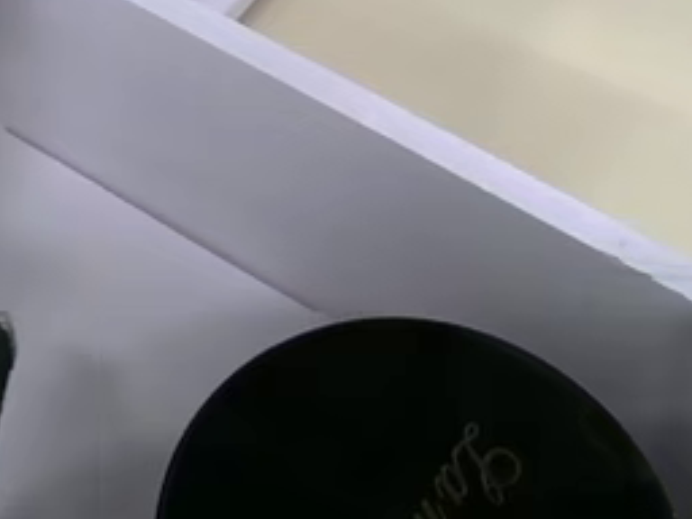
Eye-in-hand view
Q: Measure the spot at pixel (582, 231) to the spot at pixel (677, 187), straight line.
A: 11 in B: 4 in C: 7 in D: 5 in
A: B
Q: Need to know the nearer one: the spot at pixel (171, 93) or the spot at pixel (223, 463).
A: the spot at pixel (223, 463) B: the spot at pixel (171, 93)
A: A
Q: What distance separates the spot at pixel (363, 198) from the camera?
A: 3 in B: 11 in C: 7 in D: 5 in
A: D
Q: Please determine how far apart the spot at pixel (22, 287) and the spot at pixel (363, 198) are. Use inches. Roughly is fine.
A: 2 in
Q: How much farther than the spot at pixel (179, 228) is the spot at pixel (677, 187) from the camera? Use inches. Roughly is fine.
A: 2 in
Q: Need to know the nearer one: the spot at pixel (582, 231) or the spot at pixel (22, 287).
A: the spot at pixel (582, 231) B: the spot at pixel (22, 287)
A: A
